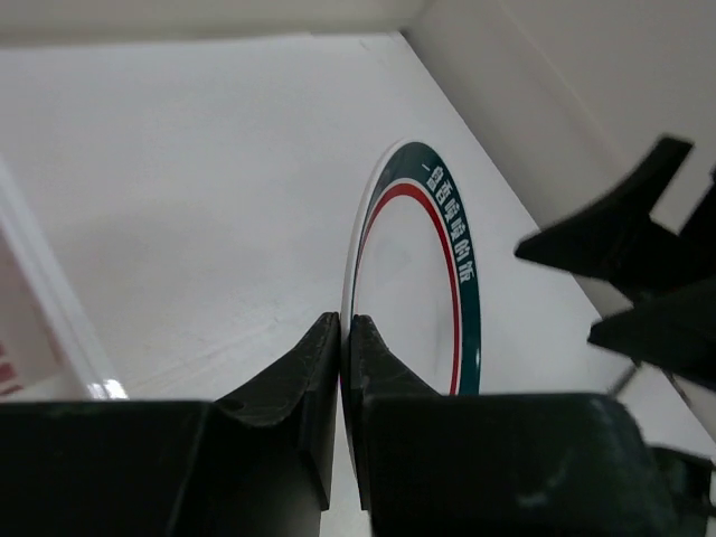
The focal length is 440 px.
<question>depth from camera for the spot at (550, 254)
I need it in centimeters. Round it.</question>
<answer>29 centimeters.</answer>
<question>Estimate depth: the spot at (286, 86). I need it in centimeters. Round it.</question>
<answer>61 centimeters.</answer>
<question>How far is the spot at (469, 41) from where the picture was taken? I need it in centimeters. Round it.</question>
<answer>77 centimeters.</answer>
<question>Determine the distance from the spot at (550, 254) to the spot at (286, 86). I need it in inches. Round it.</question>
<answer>19 inches.</answer>
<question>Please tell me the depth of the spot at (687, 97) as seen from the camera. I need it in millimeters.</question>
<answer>564 millimeters.</answer>
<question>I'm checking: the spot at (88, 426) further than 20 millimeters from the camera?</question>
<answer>Yep.</answer>
